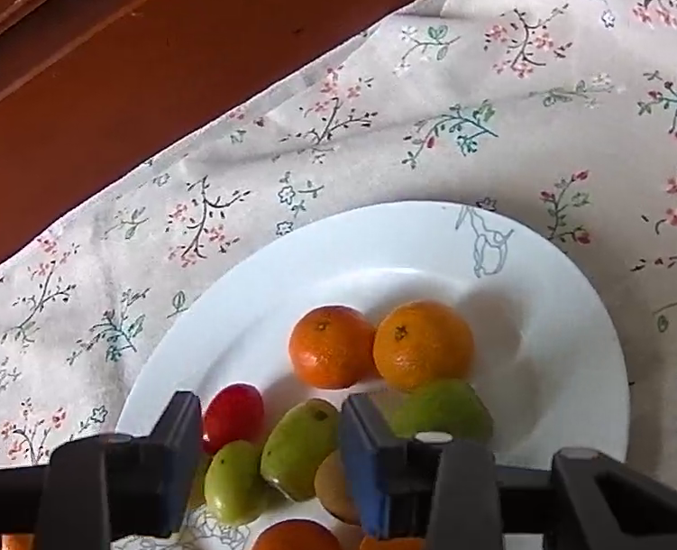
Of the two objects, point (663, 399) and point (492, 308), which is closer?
point (663, 399)

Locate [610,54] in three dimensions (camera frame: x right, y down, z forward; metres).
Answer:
(0.136, -0.106, 0.300)

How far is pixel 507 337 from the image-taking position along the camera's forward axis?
0.774 feet

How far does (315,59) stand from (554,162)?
171mm

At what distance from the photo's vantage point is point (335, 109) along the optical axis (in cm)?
37.3

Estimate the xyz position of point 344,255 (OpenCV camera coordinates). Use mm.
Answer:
(3, -8, 289)

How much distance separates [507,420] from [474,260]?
2.63 inches

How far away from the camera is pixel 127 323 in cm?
33.9

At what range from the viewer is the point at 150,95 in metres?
0.375

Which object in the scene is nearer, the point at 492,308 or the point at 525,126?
the point at 492,308

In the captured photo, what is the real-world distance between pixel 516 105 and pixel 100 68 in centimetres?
22.9

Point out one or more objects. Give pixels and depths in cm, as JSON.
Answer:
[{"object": "oval green fruit", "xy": [299, 446], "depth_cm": 21.9}, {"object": "red tomato", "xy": [233, 412], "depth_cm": 25.0}, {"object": "white plate", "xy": [544, 276], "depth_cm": 23.5}]

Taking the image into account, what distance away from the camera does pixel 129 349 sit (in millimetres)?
327

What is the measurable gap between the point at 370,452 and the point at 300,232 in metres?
0.204

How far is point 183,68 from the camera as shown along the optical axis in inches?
14.59

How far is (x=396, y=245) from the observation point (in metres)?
0.280

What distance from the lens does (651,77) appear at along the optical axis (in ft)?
0.908

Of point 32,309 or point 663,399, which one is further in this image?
point 32,309
